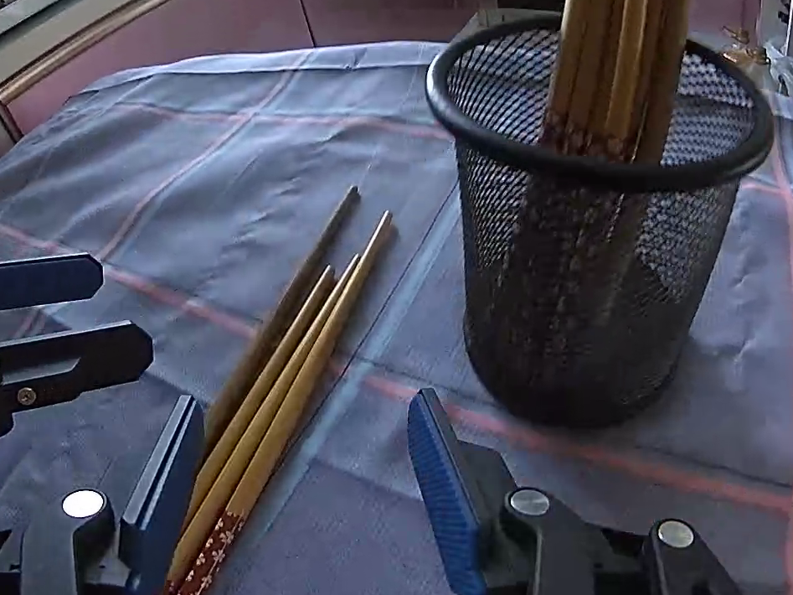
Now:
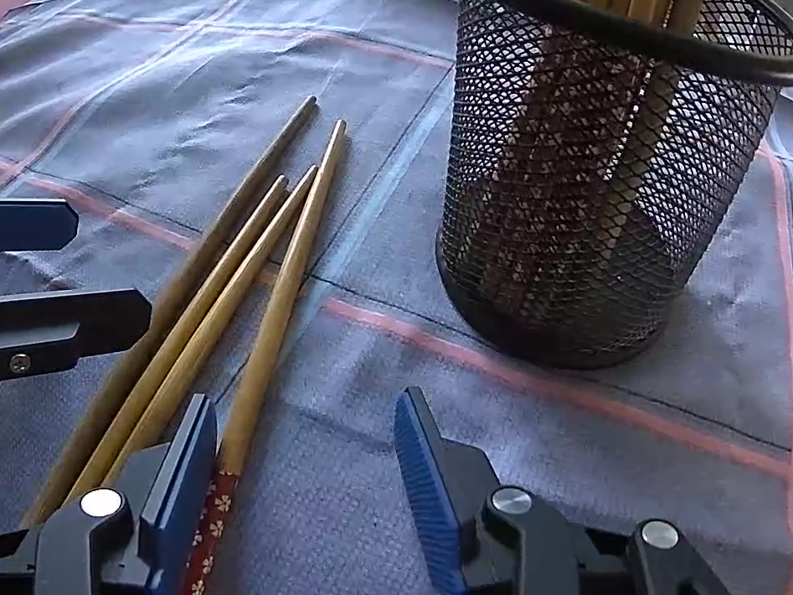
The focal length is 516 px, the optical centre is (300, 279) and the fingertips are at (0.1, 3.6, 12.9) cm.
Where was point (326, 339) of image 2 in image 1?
[367, 412]
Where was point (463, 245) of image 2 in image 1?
[483, 323]
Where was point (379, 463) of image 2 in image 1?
[413, 517]
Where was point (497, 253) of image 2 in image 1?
[510, 329]
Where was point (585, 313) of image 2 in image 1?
[591, 375]
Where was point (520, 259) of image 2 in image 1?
[529, 335]
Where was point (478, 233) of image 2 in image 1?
[494, 312]
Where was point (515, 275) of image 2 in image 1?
[526, 348]
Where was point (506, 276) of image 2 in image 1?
[518, 349]
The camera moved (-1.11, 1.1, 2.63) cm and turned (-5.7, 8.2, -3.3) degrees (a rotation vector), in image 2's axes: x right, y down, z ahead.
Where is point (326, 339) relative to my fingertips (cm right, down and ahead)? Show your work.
In image 1: (367, 412)
Lens distortion: small
Without the rotation = (367, 412) rotated by (5.7, -8.2, 3.3) degrees = (286, 359)
Shift in x = 286 − 326 = -40 px
Pixels from centre = 286 − 300 = -14 px
Depth = (focal length × move right − pixels from centre × move ahead) / shift = (516 × (-1.11) − (-14) × 2.63) / (-40) = (-572.76 − (-36.82)) / (-40) = -535.94 / (-40) = 13.4 cm
Right of the camera = (x − centre x) × depth / focal length = (326 − 300) × 13.4 / 516 = 0.7 cm
Down from the camera = (y − centre y) × depth / focal length = (339 − 279) × 13.4 / 516 = 1.6 cm
From the fingertips = (right, down, depth) − fingertips = (0.7, 1.6, 13.4) − (0.1, 3.6, 12.9) = (0.6, -2.0, 0.5) cm
Would the fingertips close on that exact spot? no
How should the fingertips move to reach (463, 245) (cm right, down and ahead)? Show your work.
In image 1: (483, 323)
Lens distortion: small
Without the rotation = (483, 323) rotated by (5.7, -8.2, 3.3) degrees = (402, 279)
Shift in x = 402 − 463 = -61 px
Pixels from centre = 402 − 300 = 102 px
Depth = (focal length × move right − pixels from centre × move ahead) / shift = (516 × (-1.11) − 102 × 2.63) / (-61) = (-572.76 − 268.26) / (-61) = -841.02 / (-61) = 13.8 cm
Right of the camera = (x − centre x) × depth / focal length = (463 − 300) × 13.8 / 516 = 4.4 cm
Down from the camera = (y − centre y) × depth / focal length = (245 − 279) × 13.8 / 516 = -0.9 cm
From the fingertips = (right, down, depth) − fingertips = (4.4, -0.9, 13.8) − (0.1, 3.6, 12.9) = (4.3, -4.5, 0.9) cm
Would the fingertips close on that exact spot? no
